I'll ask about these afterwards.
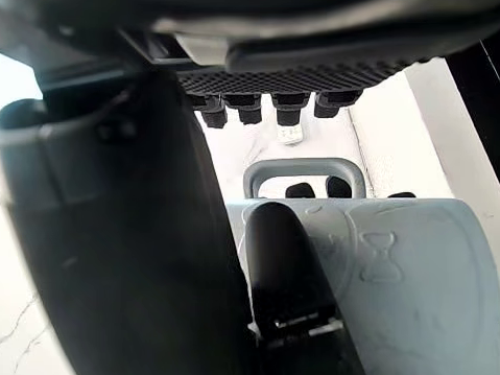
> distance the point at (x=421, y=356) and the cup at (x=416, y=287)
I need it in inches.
~0.7 inches
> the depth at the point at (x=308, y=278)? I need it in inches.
~3.0 inches
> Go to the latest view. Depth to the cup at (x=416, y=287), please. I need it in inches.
~3.4 inches
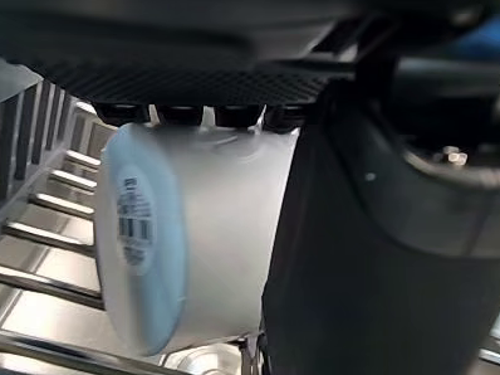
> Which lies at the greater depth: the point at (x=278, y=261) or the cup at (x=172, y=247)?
The cup at (x=172, y=247)
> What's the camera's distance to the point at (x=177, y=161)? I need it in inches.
~3.5 inches
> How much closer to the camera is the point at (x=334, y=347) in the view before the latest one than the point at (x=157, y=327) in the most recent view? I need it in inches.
1.0 inches
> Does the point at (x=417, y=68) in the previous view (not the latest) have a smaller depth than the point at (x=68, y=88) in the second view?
No
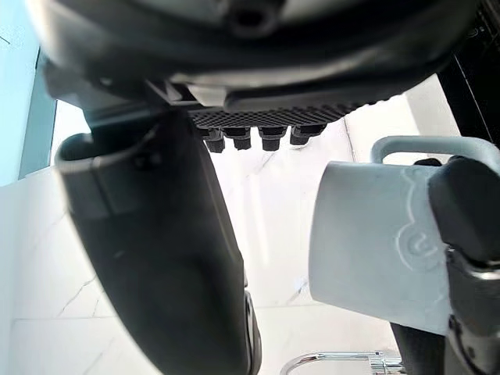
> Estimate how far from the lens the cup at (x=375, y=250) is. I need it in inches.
~3.3 inches
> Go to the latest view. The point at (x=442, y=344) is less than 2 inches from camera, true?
No
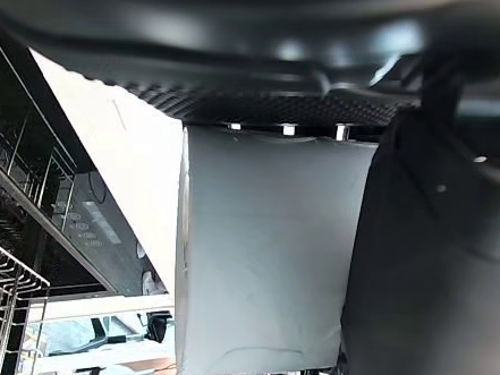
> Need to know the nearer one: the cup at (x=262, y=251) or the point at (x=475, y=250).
The point at (x=475, y=250)
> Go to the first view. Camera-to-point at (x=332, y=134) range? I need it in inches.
~34.0 inches
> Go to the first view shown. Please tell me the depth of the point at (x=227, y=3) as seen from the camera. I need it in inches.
~1.9 inches
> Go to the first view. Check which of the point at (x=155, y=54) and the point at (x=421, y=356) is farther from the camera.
The point at (x=421, y=356)
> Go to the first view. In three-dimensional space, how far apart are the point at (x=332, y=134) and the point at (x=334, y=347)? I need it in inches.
~33.2 inches
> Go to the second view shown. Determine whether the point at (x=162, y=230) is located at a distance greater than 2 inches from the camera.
Yes
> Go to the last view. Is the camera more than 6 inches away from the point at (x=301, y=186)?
No
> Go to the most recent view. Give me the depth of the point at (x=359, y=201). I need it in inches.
~3.2 inches
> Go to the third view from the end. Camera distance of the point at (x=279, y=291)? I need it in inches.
~2.5 inches
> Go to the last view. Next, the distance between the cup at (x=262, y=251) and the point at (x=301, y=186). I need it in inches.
~0.7 inches
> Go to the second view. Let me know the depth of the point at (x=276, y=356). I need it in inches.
~2.6 inches
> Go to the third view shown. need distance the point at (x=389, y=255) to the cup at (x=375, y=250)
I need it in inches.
~0.2 inches
